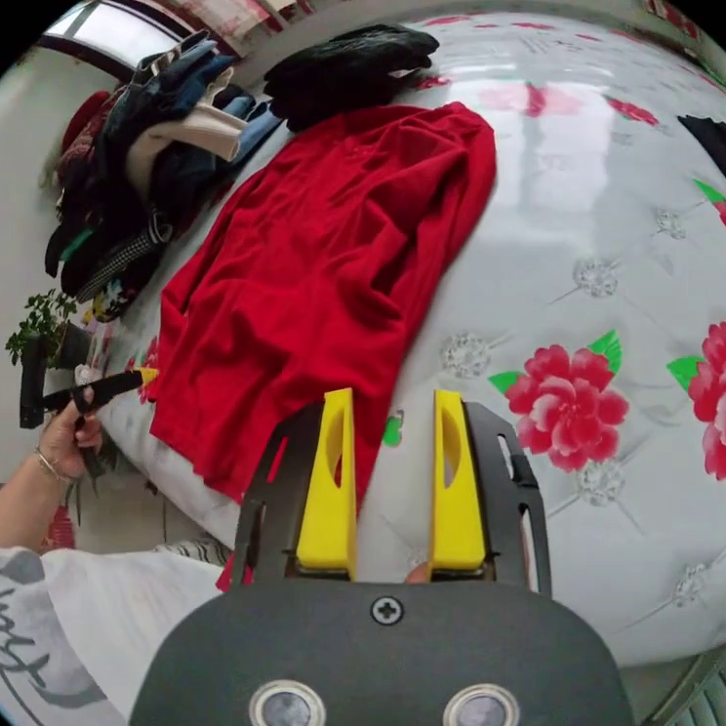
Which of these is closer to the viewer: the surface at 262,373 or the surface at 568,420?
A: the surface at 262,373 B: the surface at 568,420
B: the surface at 568,420
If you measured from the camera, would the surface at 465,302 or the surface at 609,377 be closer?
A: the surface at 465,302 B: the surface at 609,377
B: the surface at 609,377
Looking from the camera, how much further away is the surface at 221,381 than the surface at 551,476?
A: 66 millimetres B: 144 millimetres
B: 144 millimetres
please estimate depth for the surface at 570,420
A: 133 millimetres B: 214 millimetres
A: 133 millimetres
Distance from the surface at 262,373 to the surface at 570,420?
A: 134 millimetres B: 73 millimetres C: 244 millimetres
C: 244 millimetres
